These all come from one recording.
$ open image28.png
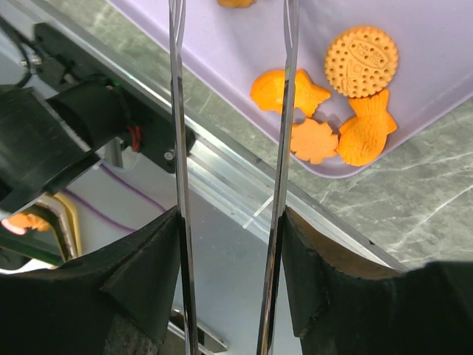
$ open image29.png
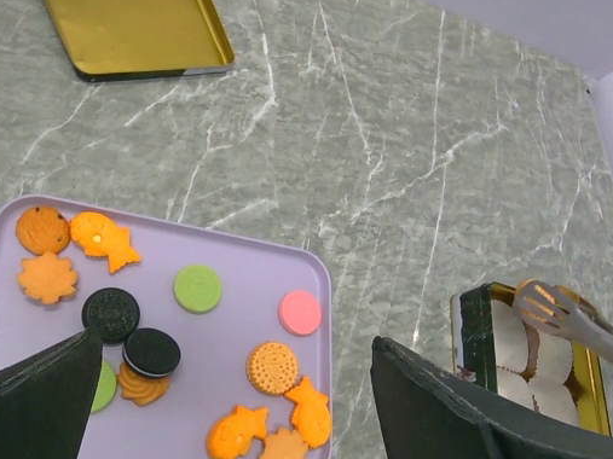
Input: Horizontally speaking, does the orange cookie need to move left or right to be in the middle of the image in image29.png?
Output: right
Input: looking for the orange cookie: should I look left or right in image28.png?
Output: right
